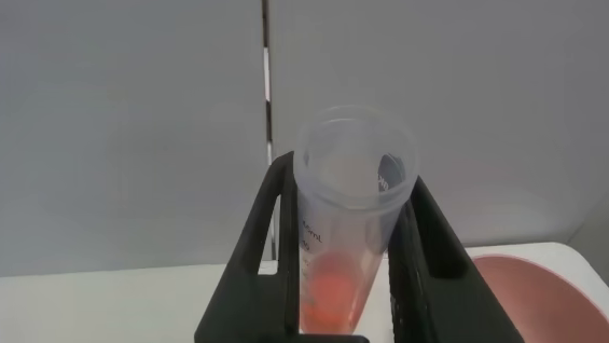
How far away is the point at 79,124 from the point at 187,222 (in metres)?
0.132

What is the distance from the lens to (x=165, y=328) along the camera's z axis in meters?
0.344

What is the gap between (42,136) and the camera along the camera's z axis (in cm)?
27.3

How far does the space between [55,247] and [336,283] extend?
36.1cm

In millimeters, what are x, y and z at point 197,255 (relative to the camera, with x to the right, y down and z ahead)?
(-118, 93, 388)

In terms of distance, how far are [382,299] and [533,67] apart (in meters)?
0.262

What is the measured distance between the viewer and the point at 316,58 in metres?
0.255

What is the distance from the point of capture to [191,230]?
14.18 inches

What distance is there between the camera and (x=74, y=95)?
0.254 metres

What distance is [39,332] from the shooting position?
1.106 ft

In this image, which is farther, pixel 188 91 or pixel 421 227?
pixel 188 91

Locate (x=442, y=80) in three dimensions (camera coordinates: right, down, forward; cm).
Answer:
(11.0, -7.2, 27.7)

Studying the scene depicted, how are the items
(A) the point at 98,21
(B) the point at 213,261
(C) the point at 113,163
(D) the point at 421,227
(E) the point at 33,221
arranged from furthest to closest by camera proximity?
(B) the point at 213,261 > (E) the point at 33,221 > (C) the point at 113,163 > (A) the point at 98,21 > (D) the point at 421,227

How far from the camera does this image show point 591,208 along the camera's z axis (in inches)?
16.36

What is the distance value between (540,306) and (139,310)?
400 millimetres

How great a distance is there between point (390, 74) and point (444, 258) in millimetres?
212

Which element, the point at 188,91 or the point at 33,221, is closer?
the point at 188,91

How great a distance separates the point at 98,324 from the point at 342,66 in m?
0.338

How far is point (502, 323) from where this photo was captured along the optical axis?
0.065 m

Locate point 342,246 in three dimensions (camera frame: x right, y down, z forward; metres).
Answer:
(0.011, 0.022, 0.101)

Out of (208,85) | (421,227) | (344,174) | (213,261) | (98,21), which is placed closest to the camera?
(421,227)

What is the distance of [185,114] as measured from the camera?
27.3 cm

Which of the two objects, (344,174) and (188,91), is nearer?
(344,174)
